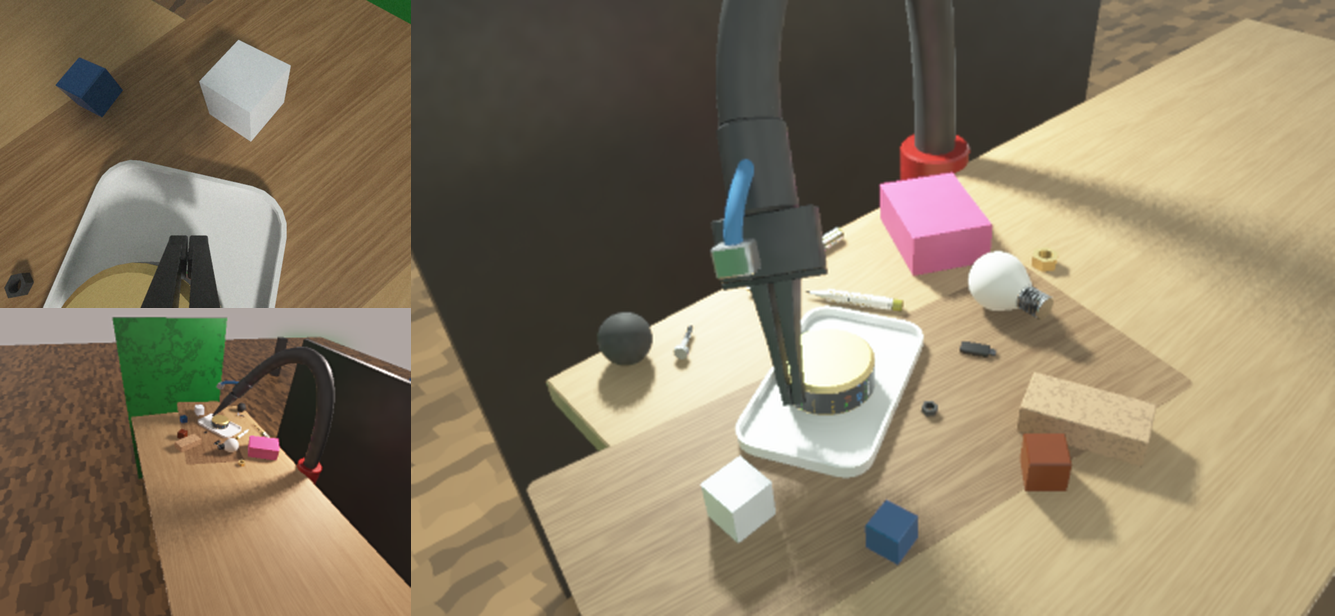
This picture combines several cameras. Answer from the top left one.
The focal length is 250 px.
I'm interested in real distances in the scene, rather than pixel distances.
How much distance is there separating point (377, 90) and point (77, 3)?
0.958 feet

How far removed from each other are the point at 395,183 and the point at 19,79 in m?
0.310

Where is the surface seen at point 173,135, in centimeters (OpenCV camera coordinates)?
(-2.3, -1.3, 18.2)

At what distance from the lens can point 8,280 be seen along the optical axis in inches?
6.16

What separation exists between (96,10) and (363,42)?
0.245 meters

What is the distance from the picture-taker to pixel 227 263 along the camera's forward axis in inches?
5.56

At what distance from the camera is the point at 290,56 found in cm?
19.0

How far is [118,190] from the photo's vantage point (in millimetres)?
171

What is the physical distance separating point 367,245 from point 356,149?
0.056m

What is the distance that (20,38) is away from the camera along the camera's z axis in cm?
25.9

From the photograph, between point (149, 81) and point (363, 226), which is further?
point (149, 81)

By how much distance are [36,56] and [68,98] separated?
0.072 m

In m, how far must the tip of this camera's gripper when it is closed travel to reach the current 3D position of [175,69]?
0.141

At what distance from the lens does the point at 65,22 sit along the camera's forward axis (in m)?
0.256

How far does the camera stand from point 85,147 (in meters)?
0.193

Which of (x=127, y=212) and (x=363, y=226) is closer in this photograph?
(x=363, y=226)

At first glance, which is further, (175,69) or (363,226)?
(175,69)

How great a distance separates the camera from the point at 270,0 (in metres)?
0.215

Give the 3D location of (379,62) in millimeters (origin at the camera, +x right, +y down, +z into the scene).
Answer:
(121, -64, 174)

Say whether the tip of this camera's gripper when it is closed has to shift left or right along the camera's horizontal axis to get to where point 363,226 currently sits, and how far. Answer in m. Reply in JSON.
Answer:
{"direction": "right", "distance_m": 0.095}

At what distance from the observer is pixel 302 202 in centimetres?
14.9

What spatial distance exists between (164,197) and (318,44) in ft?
0.524

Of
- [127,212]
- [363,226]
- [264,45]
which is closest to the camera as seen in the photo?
[363,226]

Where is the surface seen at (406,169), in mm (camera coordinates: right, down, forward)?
(117, 9, 146)

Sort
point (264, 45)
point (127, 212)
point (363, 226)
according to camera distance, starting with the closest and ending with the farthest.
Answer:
point (363, 226) → point (127, 212) → point (264, 45)

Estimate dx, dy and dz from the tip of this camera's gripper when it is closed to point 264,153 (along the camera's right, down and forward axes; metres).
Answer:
(0.047, -0.045, 0.041)
